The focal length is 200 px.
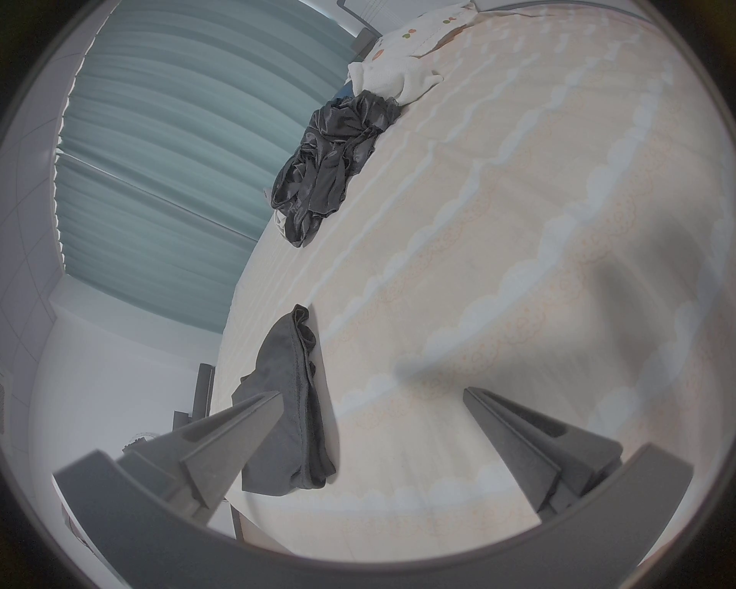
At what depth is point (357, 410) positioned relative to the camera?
0.141 m

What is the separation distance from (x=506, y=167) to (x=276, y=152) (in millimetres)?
1578

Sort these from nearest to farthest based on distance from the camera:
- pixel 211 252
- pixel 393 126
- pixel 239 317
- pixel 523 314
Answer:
pixel 523 314 → pixel 393 126 → pixel 239 317 → pixel 211 252

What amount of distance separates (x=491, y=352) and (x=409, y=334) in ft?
0.178

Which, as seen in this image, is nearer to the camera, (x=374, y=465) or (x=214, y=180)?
(x=374, y=465)

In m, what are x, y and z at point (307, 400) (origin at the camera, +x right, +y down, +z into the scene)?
(-0.055, 0.094, 0.162)

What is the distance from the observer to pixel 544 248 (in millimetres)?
81

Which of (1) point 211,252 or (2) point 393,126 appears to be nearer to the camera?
(2) point 393,126

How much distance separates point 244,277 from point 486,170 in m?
1.381

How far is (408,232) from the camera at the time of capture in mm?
164

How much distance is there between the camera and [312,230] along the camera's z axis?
1.102 feet

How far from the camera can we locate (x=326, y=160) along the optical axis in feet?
1.028

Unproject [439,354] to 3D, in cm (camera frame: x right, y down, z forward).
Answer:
(4.2, 3.5, 11.1)

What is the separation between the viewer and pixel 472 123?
0.142 m

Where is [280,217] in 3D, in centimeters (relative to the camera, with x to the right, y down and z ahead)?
(-18.0, -16.0, 37.5)

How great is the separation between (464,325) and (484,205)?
0.082m

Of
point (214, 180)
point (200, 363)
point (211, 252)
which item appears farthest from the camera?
point (200, 363)

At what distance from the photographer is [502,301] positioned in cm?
9.3

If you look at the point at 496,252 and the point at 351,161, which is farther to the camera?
the point at 351,161

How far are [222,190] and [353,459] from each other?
180.9 centimetres

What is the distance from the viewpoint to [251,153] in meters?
1.097

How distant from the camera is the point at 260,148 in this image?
43.09 inches

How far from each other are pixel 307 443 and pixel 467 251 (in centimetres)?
18.6
